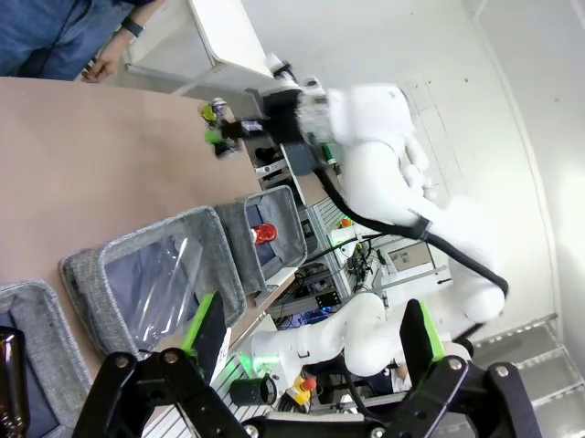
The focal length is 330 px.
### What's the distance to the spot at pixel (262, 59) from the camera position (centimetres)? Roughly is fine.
149 centimetres.

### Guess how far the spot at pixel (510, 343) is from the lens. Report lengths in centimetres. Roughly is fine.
311 centimetres.

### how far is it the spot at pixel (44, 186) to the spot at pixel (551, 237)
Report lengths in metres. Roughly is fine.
3.91 metres.

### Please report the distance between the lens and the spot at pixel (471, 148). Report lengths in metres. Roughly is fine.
2.94 metres.

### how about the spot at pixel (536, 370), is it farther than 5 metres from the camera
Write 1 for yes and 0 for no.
0

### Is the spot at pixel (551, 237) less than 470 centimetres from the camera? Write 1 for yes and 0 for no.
1

